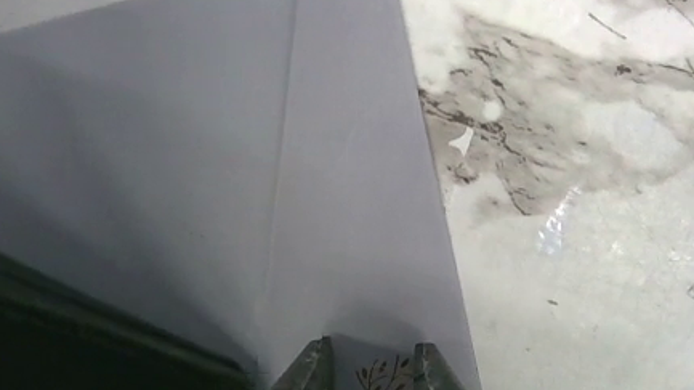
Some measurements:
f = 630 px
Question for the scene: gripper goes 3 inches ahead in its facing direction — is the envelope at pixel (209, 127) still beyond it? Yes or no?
No
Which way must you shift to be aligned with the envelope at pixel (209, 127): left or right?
That's left.
